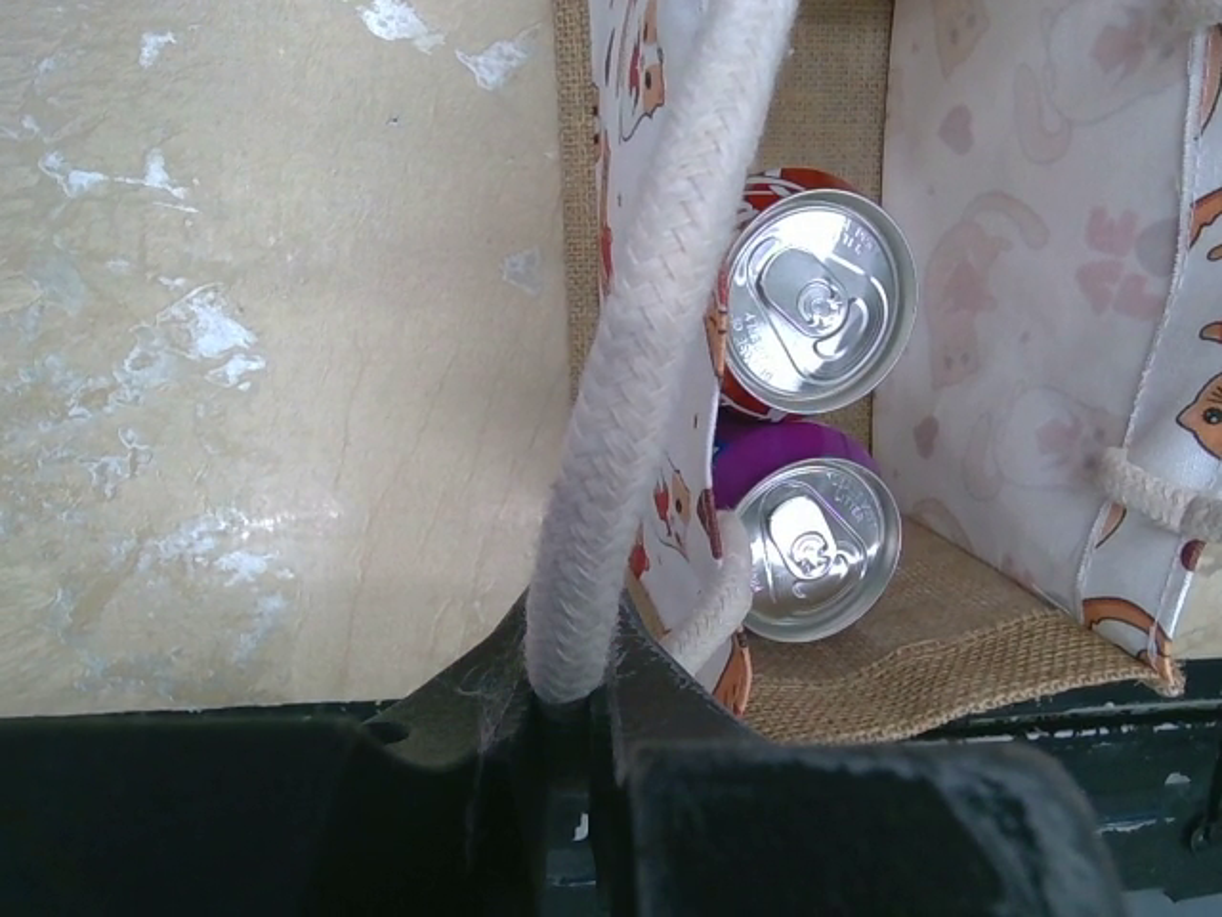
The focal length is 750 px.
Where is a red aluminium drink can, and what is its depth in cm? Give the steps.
Position in the image: (816, 281)
Edge pixels: (814, 170), (814, 413)
Size in the image = 413 - 170 = 243 px
Actual size ~ 6.0 cm
Distance from the camera = focal length * actual size / size in the image = 750 * 6.0 / 243 = 18.5 cm
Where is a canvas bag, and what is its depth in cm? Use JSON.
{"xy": [957, 640], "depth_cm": 20.6}
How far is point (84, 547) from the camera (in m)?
0.27
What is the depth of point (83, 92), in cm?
23.1
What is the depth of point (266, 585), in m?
0.29
